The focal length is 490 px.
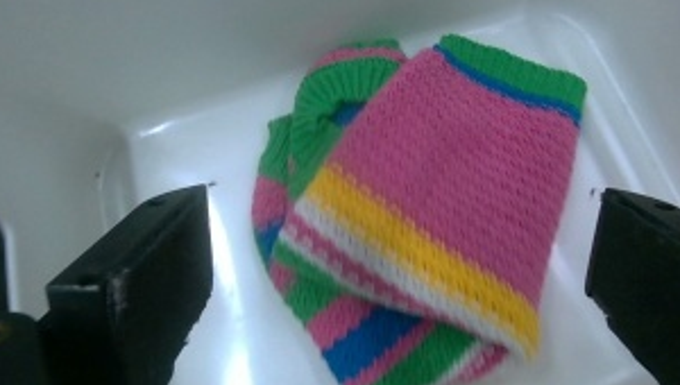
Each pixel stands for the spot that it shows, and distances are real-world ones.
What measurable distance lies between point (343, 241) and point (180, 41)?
11.3cm

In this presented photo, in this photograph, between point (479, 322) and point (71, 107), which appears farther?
point (71, 107)

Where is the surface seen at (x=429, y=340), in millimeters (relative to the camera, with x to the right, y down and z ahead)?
(33, 55, 182)

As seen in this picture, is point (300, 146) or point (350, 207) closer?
point (350, 207)

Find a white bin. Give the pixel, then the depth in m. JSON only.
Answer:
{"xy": [41, 57], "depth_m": 0.190}

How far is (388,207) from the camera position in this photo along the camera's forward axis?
0.178 m

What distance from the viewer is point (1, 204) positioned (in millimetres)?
176

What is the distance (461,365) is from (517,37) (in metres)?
0.161

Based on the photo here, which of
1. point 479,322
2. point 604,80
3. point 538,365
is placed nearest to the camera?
point 479,322

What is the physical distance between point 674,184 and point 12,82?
0.277 m

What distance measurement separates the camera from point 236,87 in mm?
244

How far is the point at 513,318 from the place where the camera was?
0.169 m

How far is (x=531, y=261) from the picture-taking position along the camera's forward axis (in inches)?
6.98

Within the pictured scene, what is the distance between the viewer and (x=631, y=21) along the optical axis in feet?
0.719

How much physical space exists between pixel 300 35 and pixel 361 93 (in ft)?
0.142

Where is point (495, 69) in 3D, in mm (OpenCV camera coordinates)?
(66, -53, 208)

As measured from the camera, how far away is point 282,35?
22.5 cm

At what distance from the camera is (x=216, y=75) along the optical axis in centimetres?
23.5
